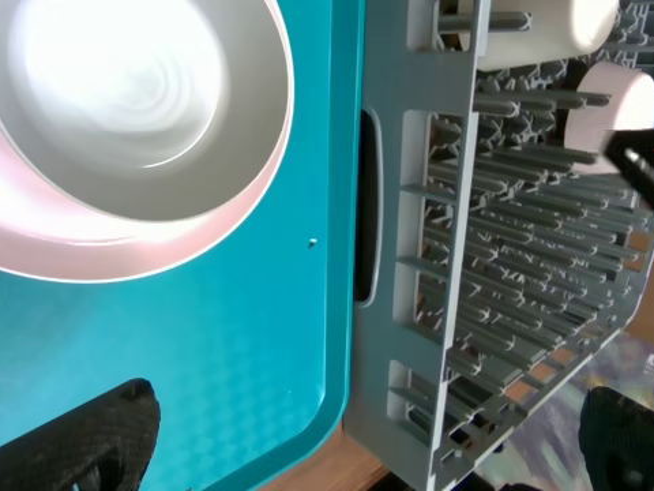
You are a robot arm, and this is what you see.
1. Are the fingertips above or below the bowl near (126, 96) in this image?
In the image, the fingertips are below the bowl near (126, 96).
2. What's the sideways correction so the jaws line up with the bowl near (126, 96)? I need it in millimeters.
Probably 118 mm to the left.
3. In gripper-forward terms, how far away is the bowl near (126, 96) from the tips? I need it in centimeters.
It's 15.2 cm.
